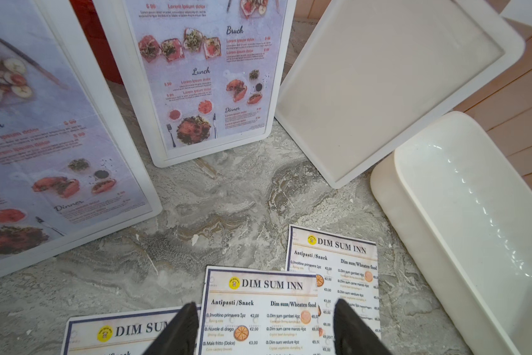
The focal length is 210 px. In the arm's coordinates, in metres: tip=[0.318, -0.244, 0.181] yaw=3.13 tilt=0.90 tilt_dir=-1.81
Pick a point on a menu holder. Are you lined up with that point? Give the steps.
Menu holder: at (199, 50)
Spot straight below the gripper: (226, 294)
Error right in the image ≈ -0.048 m
Error up in the image ≈ 0.191 m
Image right, in the arm's axes = (cos(yaw), sin(yaw)) = (cos(3.13), sin(3.13)) = (-1.000, 0.012)
Image up, in the arm's axes = (-sin(yaw), cos(yaw)) = (-0.012, -1.000)
Move = error right * image right + error up * image up = -0.048 * (-1.000, 0.012) + 0.191 * (-0.012, -1.000) = (0.046, -0.192) m
New position = tip + move = (0.318, -0.244) + (0.046, -0.192) = (0.364, -0.436) m
Length of the move = sqrt(0.046^2 + (-0.192)^2) = 0.197 m
Lined up (within 0.02 m)? 0.197 >= 0.02, so no
